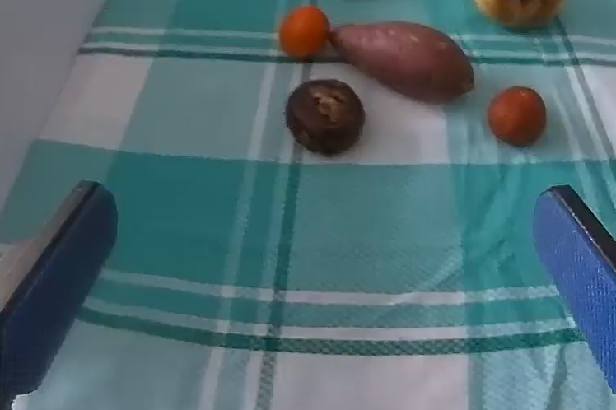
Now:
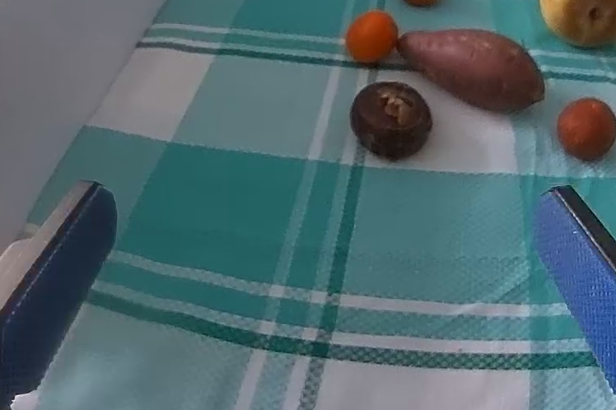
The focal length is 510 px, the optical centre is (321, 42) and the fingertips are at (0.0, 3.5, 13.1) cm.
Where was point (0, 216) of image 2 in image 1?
out of view
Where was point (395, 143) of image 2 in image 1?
[329, 140]
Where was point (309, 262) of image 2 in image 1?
[255, 261]
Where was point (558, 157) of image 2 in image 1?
[490, 144]
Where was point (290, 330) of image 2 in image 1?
[243, 327]
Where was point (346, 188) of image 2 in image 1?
[285, 186]
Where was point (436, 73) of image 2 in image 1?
[368, 67]
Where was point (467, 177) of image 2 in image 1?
[401, 169]
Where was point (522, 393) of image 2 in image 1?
[461, 375]
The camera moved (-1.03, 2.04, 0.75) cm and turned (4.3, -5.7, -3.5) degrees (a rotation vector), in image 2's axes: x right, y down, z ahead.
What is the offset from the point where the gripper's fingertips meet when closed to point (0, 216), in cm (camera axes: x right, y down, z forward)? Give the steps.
In image 1: out of view, so can't triangulate
Estimated depth ≈ 19.4 cm
Right of the camera ≈ -15.0 cm
Down from the camera ≈ 8.2 cm
Offset = (right, down, depth) - fingertips = (-15.0, 8.2, 19.4) - (0.0, 3.5, 13.1) = (-15.0, 4.7, 6.3) cm
Is that point where the fingertips would close? no
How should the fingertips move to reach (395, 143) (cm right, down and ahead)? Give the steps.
In image 1: (329, 140)
Lens distortion: small
Without the rotation = (329, 140) rotated by (-4.3, 5.7, 3.5) degrees = (373, 183)
Disparity in y = 183 - 143 = 40 px
Pixels from centre = 183 - 42 = 141 px
Depth = (focal length · move down - pixels from centre · move ahead) / disparity = (510 · 2.04 - 141 · 0.75) / 40 = (1040.4 - 105.75) / 40 = 934.65 / 40 = 23.4 cm
Right of the camera = (x - centre x) · depth / focal length = (395 - 321) · 23.4 / 510 = 3.4 cm
Down from the camera = (y - centre y) · depth / focal length = (143 - 42) · 23.4 / 510 = 4.6 cm
Offset = (right, down, depth) - fingertips = (3.4, 4.6, 23.4) - (0.0, 3.5, 13.1) = (3.4, 1.1, 10.3) cm
Is that point where the fingertips would close? no
